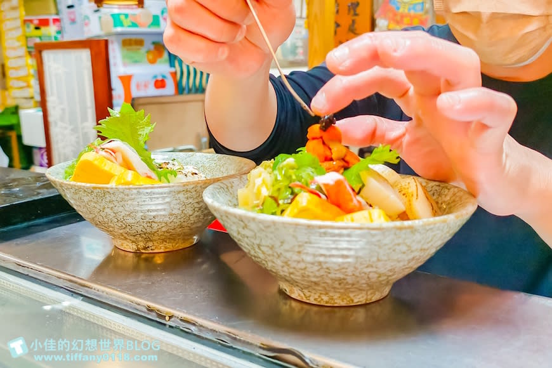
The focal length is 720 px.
**Could you tell me how far apart the bowl foot ring @ x=335, y=295 and the white ceramic bowl @ x=338, y=245 really are?
A) 21.0 centimeters
B) 11.7 centimeters
C) 6.5 centimeters**
C) 6.5 centimeters

**At what distance from the camera does the rice bowl of sashimi @ x=143, y=186 appear?
A) 13.8 centimeters
B) 28.7 centimeters
C) 59.6 centimeters**
C) 59.6 centimeters

**Please compare the bowl foot ring @ x=335, y=295 and pixel x=128, y=131 and say which is nearer to the camera.
A) the bowl foot ring @ x=335, y=295
B) pixel x=128, y=131**
A) the bowl foot ring @ x=335, y=295

**Out of the white ceramic bowl @ x=338, y=245 and pixel x=389, y=87, which is closer in?
A) pixel x=389, y=87
B) the white ceramic bowl @ x=338, y=245**
B) the white ceramic bowl @ x=338, y=245

